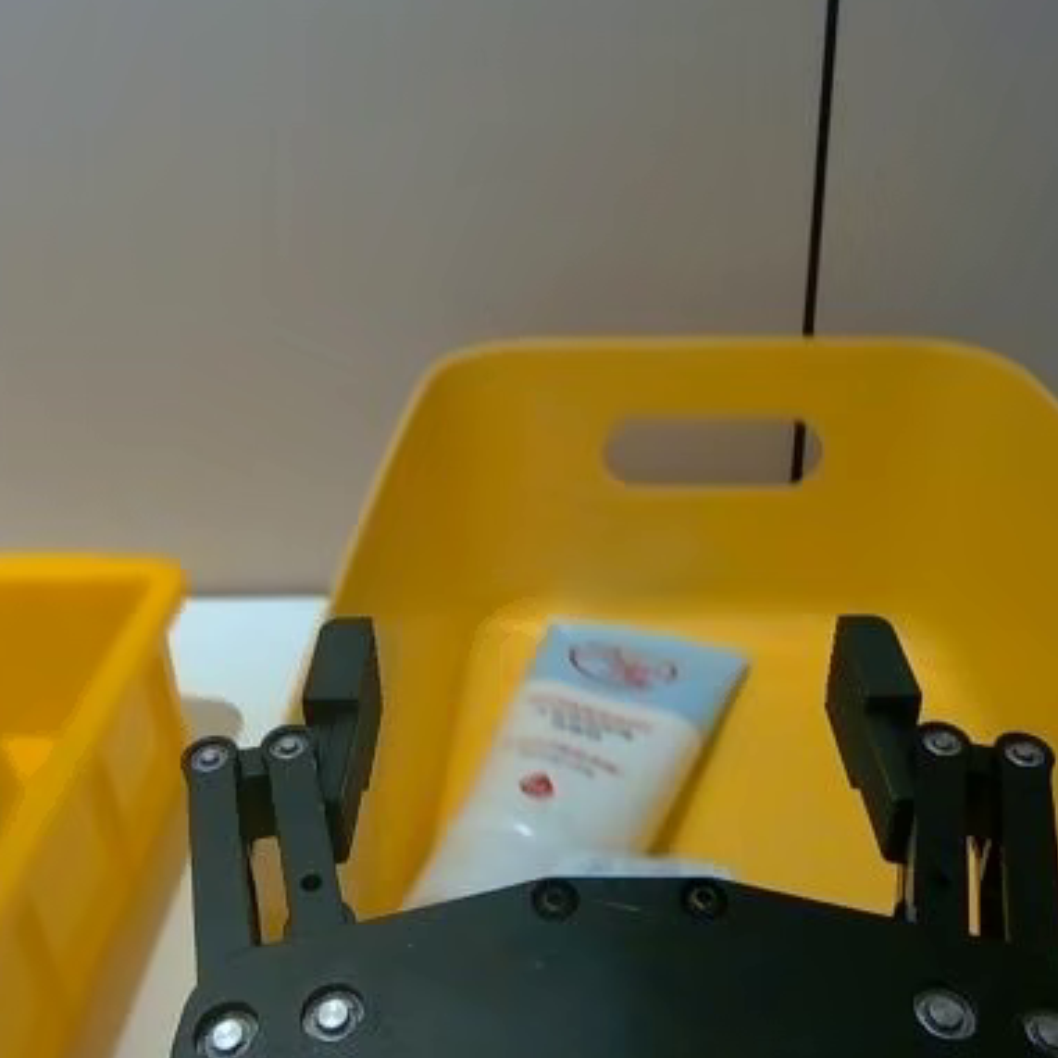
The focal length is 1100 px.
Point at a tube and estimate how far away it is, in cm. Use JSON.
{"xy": [578, 753], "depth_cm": 31.6}
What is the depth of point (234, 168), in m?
0.38
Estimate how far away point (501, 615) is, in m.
0.43
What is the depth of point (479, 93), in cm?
36.7
